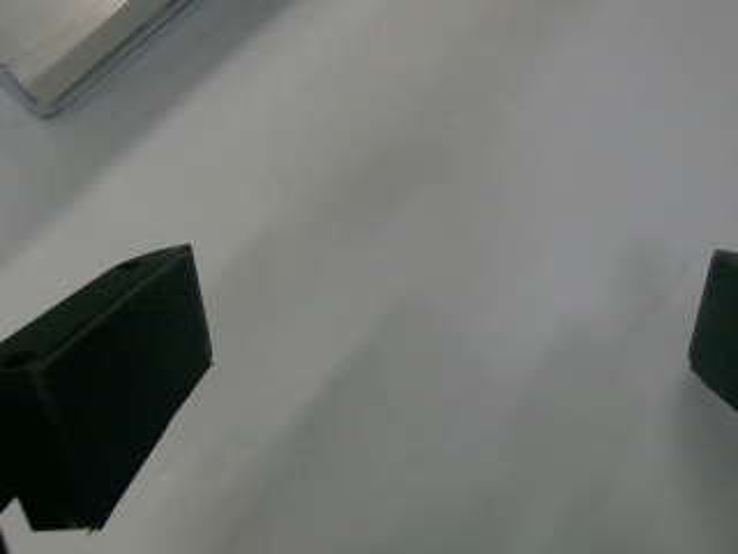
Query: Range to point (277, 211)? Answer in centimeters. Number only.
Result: 15.3
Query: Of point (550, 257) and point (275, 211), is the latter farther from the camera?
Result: yes
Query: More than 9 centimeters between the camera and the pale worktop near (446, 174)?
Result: yes
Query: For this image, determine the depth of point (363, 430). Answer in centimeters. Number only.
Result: 12.0
